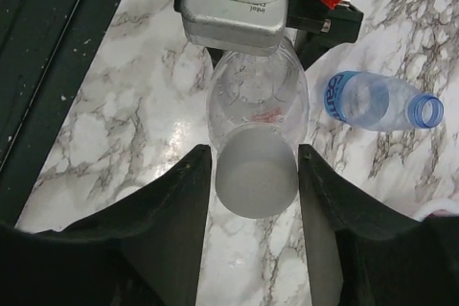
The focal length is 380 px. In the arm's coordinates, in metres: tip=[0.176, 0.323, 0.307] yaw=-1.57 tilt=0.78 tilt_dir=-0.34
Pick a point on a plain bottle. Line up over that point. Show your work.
Plain bottle: at (257, 94)
Where the gripper would land: (253, 153)
Gap right in the image ≈ 0.015 m
Gap up in the image ≈ 0.017 m
Image right, in the arm's axes = (cos(yaw), sin(yaw)) = (cos(-1.57), sin(-1.57)) = (0.001, -1.000)
Image up, in the arm's axes = (-sin(yaw), cos(yaw)) = (1.000, 0.001)
Move = gap right * image right + gap up * image up = 0.015 * (0.001, -1.000) + 0.017 * (1.000, 0.001) = (0.017, -0.015) m
Target = tip + move = (0.176, 0.323) + (0.017, -0.015) = (0.193, 0.308) m
Length of the move = sqrt(0.017^2 + (-0.015)^2) = 0.023 m
Lined up before moving (within 0.02 m)? 0.023 >= 0.02, so no
